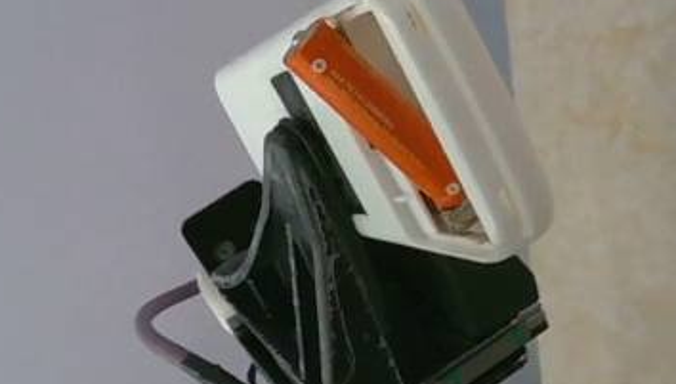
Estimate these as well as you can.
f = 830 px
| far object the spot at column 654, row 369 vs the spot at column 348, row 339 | The spot at column 654, row 369. |
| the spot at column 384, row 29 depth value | 14.0 centimetres. |
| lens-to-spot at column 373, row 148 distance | 16.0 centimetres. |
